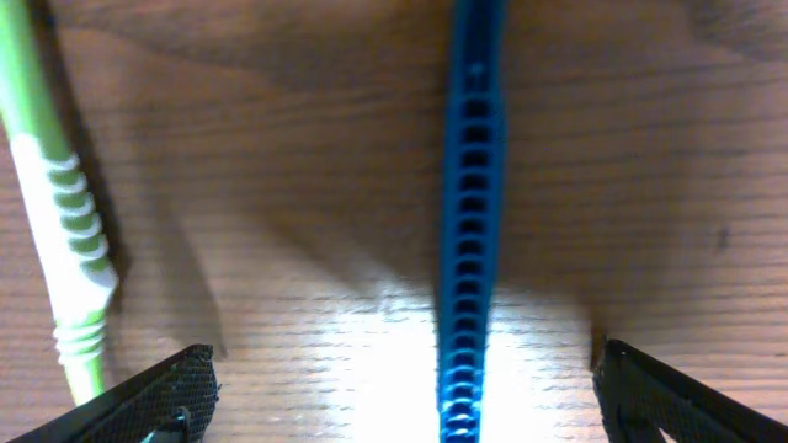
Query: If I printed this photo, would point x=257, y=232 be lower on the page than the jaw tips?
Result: No.
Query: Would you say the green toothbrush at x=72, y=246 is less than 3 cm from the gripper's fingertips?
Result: No.
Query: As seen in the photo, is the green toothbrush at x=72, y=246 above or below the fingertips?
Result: Above.
